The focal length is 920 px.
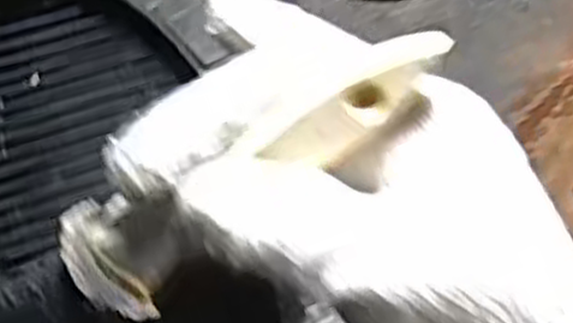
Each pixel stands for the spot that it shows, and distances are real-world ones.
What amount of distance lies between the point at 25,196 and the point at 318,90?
12.9 centimetres

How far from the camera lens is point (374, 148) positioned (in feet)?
0.783

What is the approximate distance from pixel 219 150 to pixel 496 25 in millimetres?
325

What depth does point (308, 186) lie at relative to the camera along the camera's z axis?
237 millimetres

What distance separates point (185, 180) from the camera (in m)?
0.236

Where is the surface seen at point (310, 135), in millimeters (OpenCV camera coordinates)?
(6, -7, 238)

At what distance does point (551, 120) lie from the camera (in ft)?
1.679

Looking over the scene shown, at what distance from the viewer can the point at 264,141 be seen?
23.9 centimetres

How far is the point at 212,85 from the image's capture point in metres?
0.247

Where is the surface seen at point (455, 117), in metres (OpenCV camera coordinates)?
(0.049, -0.013, 0.261)

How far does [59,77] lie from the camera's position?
0.345m

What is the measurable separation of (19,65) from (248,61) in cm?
12.7

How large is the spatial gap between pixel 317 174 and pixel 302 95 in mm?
21

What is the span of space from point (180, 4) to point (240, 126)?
325 millimetres

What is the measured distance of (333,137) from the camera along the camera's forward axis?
0.237 meters

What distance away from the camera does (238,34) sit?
298 mm

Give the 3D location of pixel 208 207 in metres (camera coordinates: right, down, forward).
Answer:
(-0.019, 0.011, 0.230)
